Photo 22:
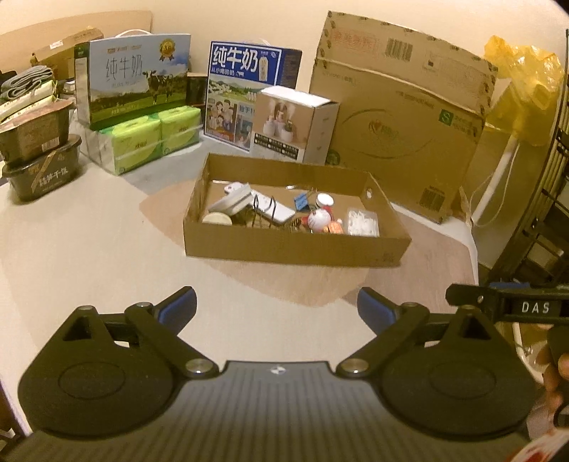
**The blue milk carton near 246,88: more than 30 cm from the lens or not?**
yes

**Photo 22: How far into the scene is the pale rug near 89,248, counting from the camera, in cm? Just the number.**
33.1

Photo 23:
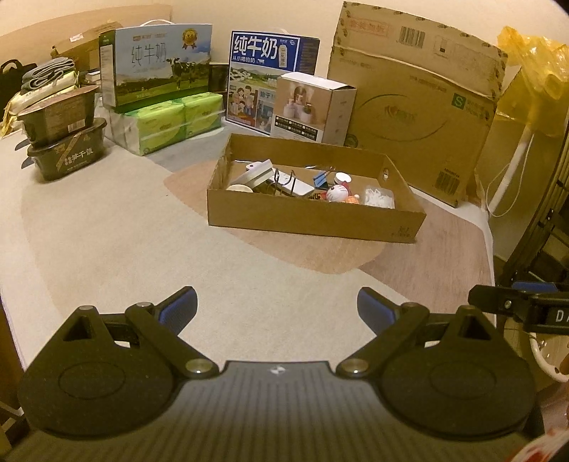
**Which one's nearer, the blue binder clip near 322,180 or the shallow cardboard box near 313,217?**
shallow cardboard box

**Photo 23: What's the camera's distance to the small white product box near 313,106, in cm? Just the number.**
49.2

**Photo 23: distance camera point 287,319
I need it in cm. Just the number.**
28.9

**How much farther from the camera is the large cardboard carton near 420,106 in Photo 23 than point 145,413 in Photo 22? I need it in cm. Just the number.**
43.8

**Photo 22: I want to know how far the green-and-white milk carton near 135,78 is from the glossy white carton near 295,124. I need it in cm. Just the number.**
37.8

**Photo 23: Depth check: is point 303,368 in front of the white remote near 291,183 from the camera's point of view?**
yes

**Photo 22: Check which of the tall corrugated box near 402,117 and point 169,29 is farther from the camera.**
point 169,29

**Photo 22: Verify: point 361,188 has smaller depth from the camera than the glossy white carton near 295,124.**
no

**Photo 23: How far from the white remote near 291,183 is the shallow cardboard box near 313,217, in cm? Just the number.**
11.8

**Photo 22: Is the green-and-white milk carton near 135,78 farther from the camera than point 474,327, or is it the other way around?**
green-and-white milk carton near 135,78

